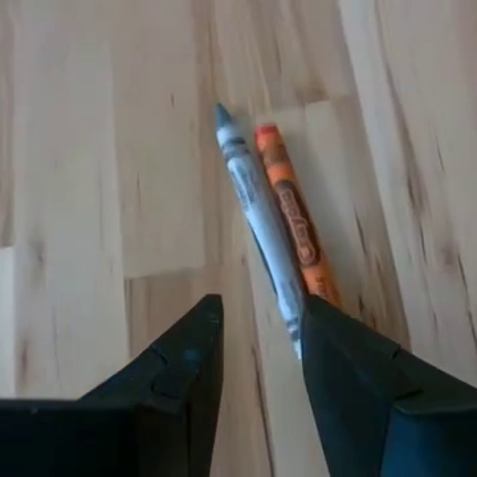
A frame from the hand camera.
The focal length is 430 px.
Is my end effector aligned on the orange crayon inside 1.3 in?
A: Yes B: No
A
